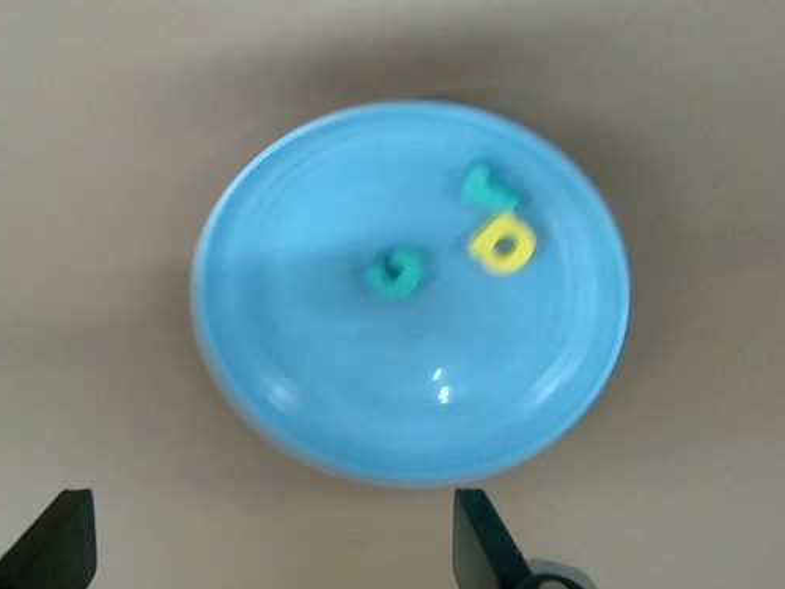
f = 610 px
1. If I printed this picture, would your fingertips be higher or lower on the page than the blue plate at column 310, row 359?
In the picture, the fingertips appear lower than the blue plate at column 310, row 359.
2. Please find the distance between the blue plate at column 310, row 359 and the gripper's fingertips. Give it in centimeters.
The fingertips are 15.3 centimeters from the blue plate at column 310, row 359.
